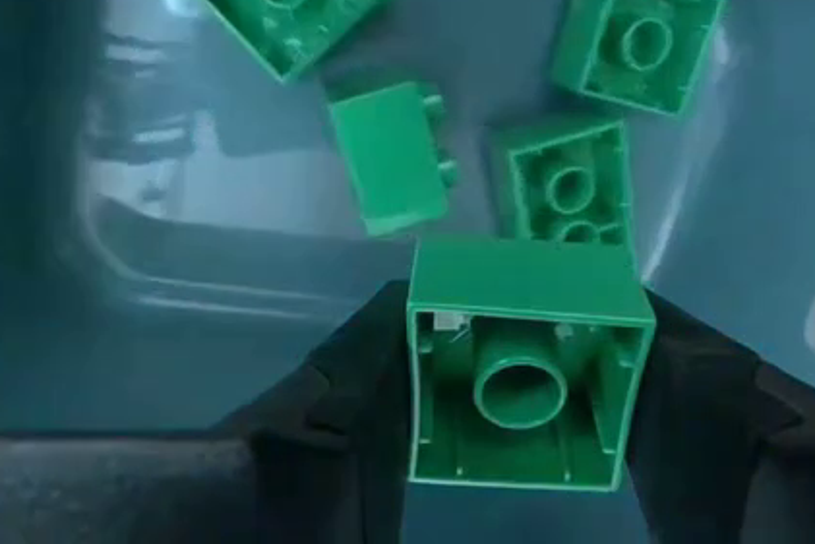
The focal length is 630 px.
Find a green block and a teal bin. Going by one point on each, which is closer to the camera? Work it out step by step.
Green block: pixel (529, 312), depth ~ 8.1 cm
Teal bin: pixel (138, 254), depth ~ 16.8 cm
Compare the depths: 8.1 < 16.8
Closer to the camera: green block
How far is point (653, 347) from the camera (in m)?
0.079
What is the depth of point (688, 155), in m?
0.201
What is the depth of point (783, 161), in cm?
17.3
